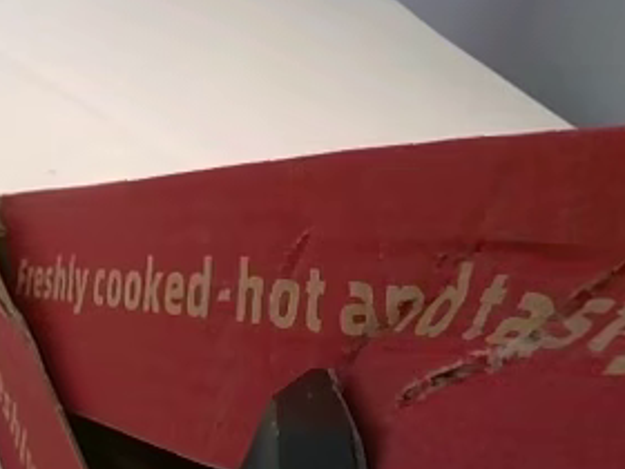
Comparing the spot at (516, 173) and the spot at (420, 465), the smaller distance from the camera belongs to the spot at (420, 465).
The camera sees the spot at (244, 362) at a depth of 11.7 centimetres.
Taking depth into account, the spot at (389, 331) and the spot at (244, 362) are 2.8 centimetres apart.
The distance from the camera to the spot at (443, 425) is 7.0 centimetres.
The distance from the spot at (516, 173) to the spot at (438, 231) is 1.1 centimetres.
